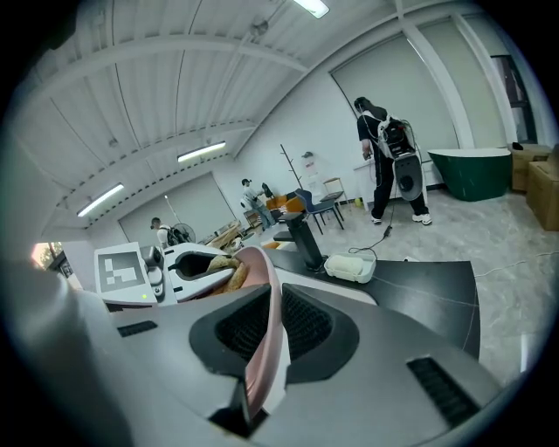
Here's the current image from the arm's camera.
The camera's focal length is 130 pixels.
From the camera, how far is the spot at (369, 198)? about 1.88 m
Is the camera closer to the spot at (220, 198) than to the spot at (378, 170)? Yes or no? no
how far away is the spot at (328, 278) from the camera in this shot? about 0.33 m
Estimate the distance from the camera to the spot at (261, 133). about 3.27 m
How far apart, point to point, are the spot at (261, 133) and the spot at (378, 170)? about 3.22 m
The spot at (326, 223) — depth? about 2.37 m
